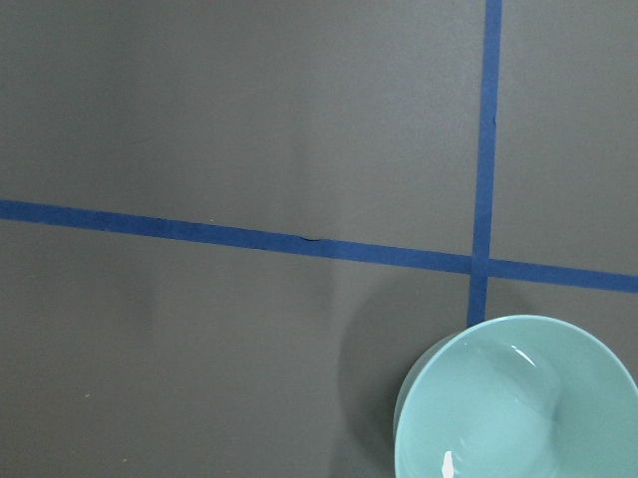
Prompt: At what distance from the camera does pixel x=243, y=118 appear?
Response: Around 25.0 centimeters

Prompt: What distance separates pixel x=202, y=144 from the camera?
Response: Around 24.7 centimeters

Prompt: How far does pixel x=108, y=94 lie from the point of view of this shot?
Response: Around 24.5 centimeters

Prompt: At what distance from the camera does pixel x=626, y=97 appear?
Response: Around 27.1 centimeters

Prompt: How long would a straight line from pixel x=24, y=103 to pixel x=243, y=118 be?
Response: Around 11.4 centimeters

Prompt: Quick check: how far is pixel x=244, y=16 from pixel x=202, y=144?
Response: Around 7.6 centimeters

